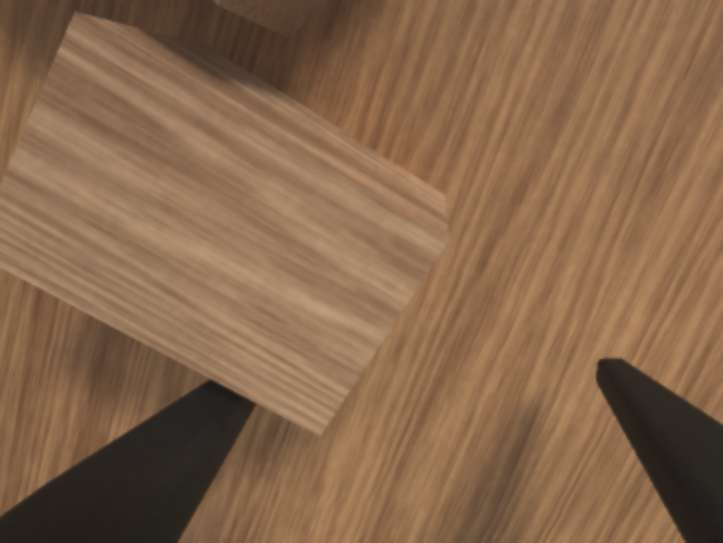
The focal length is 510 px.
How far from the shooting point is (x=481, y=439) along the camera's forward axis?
136 millimetres

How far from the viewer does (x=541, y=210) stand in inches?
4.50

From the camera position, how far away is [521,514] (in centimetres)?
14.1

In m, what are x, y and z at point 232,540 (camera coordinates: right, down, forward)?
(-0.033, 0.074, 0.156)

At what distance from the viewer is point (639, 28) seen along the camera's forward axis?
9.9 centimetres

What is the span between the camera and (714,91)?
10.0 centimetres

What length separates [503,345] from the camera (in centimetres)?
12.6

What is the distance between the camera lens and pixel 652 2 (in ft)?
0.32

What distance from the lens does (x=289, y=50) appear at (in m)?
0.11

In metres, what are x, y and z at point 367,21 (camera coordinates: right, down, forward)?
(0.002, -0.054, 0.107)
